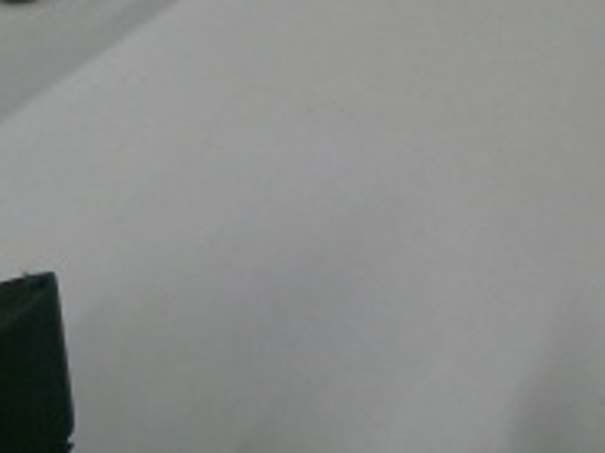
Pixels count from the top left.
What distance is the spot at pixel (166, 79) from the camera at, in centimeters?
Somewhere near 19.4 centimeters.

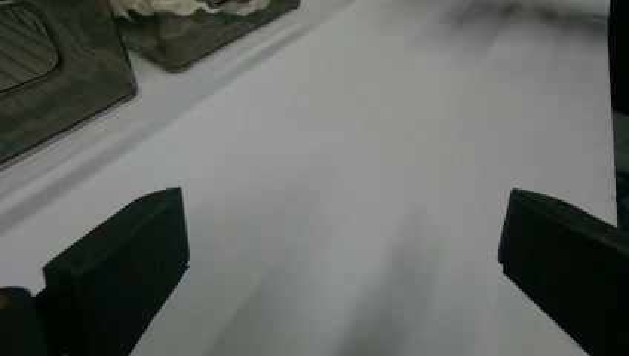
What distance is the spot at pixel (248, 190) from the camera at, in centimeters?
Somewhere near 15.6 centimeters.

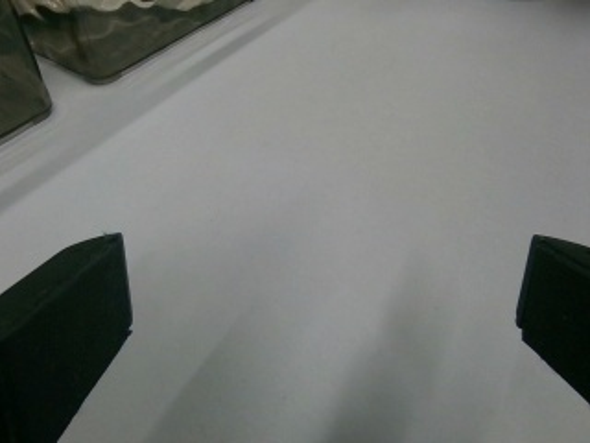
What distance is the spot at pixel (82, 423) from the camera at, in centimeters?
Somewhere near 10.9 centimeters.

